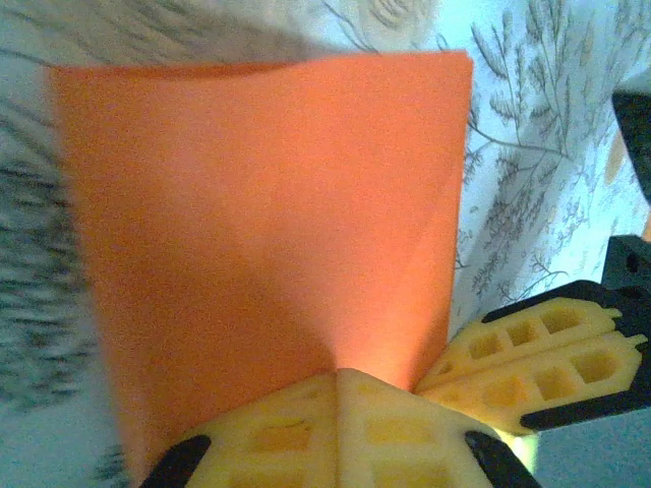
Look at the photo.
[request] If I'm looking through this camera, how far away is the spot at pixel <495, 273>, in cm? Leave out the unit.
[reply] 14.9
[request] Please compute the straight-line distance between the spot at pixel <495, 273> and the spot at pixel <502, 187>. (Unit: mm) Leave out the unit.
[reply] 34
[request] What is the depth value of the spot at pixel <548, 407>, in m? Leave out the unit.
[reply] 0.097
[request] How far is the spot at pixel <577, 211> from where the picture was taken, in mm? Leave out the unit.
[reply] 206
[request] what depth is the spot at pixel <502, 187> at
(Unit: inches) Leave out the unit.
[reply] 5.2
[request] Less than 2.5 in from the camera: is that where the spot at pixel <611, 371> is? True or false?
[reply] false
